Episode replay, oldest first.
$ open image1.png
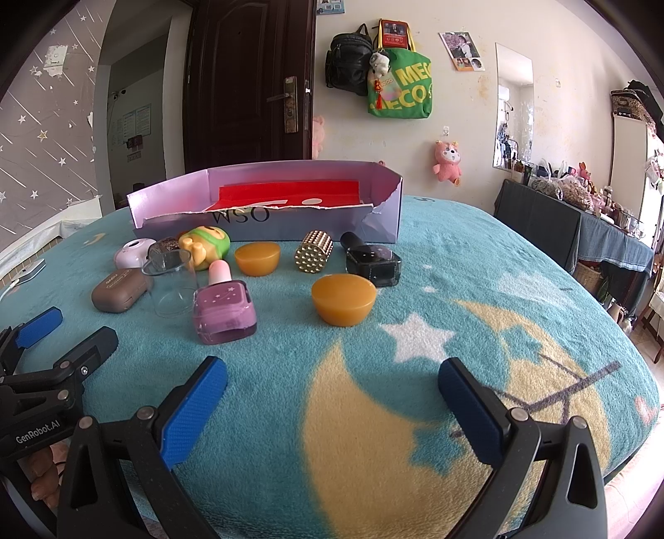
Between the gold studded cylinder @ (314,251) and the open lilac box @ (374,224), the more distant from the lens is the open lilac box.
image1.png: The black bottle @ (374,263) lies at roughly 16.4 centimetres from the camera.
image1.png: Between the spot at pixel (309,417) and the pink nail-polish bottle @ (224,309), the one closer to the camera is the spot at pixel (309,417).
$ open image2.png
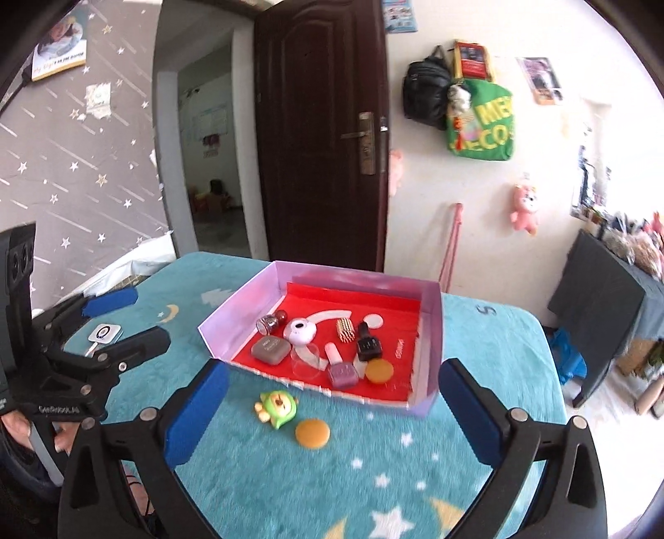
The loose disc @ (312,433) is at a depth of 23.8 centimetres.
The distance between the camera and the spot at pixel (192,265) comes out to 64.0 centimetres.
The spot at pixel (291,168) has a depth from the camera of 116.7 centimetres.
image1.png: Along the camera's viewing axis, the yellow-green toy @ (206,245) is 18.0 centimetres out.
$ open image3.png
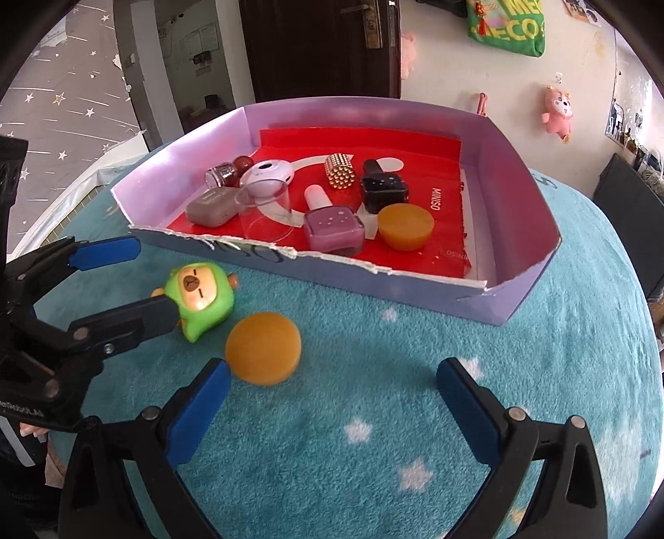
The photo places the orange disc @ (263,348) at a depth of 10.9 centimetres.
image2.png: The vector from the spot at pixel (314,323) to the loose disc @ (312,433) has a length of 20.4 centimetres.
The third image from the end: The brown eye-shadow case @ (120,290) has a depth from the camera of 13.6 centimetres.
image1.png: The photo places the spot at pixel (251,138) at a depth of 95.7 centimetres.
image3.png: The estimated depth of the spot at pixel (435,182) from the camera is 20.8 centimetres.
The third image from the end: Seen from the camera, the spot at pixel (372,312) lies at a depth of 15.0 centimetres.
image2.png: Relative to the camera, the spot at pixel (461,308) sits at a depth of 43.5 centimetres.
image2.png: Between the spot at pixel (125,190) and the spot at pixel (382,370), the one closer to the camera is the spot at pixel (382,370).
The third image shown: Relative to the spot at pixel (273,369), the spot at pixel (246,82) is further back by 88.8 centimetres.
